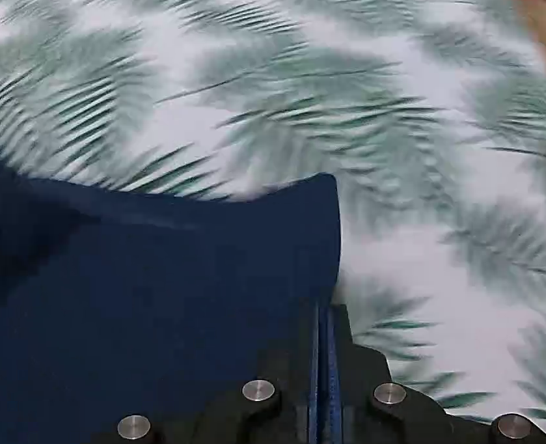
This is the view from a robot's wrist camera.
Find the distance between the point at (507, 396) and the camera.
159 mm
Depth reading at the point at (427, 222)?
219 mm
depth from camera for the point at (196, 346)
163 mm
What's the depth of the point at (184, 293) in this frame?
176 mm
